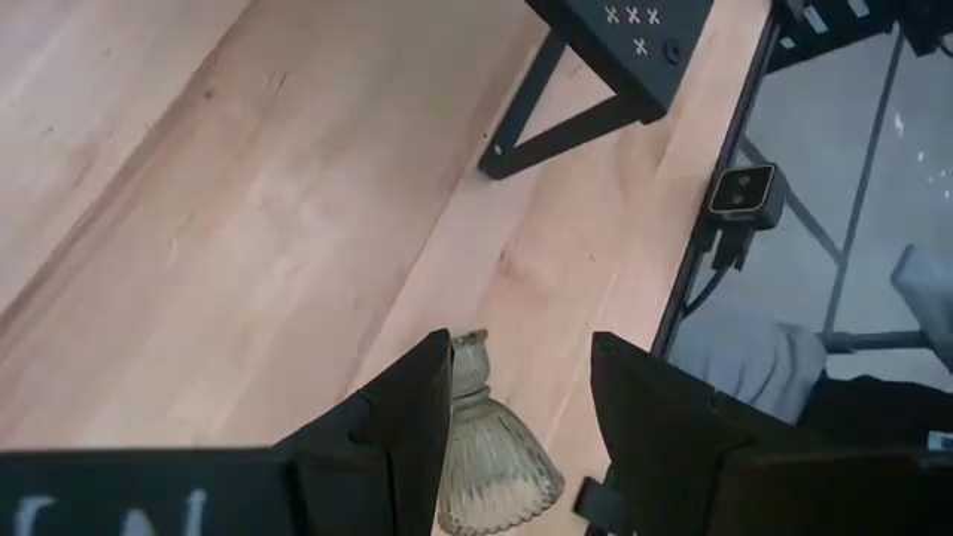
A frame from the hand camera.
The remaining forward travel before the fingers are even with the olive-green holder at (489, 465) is 101 millimetres.
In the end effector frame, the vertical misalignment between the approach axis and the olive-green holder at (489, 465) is 121 millimetres down.
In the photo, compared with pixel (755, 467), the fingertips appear higher.
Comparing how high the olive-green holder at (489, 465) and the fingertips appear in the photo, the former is lower.
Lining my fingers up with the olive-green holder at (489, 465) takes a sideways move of 6 millimetres left.
